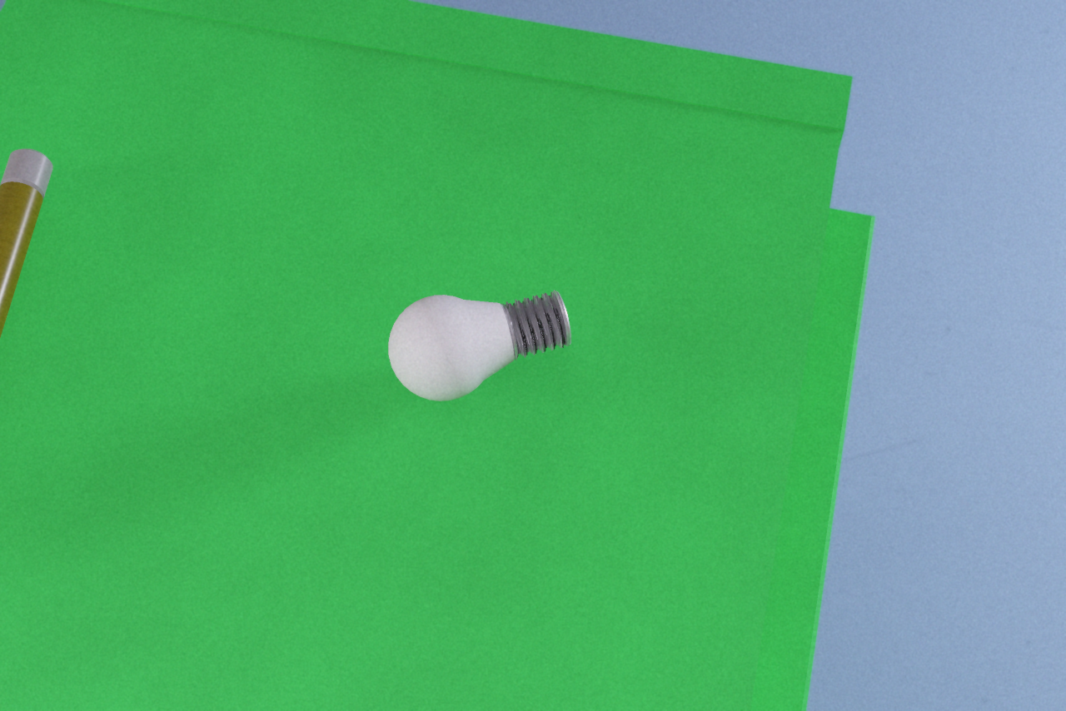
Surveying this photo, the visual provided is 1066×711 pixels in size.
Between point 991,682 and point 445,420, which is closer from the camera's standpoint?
point 445,420

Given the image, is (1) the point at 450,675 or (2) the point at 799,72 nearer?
(1) the point at 450,675

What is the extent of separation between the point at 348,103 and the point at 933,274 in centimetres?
53.7

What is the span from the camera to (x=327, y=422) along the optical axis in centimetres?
31.1

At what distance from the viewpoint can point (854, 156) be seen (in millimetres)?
862

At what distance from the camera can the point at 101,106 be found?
1.151ft

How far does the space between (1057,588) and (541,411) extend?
501 millimetres

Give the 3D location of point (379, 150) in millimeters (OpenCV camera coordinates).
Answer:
(-34, -46, 345)

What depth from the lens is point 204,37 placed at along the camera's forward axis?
361mm

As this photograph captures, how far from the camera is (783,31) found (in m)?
0.91

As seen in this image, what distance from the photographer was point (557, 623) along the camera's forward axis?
0.29m

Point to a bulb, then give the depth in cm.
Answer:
(470,340), 29.9 cm

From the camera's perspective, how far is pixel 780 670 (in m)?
0.30

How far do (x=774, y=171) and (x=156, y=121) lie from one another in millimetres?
139

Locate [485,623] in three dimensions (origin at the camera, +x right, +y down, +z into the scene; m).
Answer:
(-0.009, 0.050, 0.290)

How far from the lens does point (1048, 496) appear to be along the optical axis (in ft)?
2.49

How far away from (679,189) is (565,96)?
1.41 inches
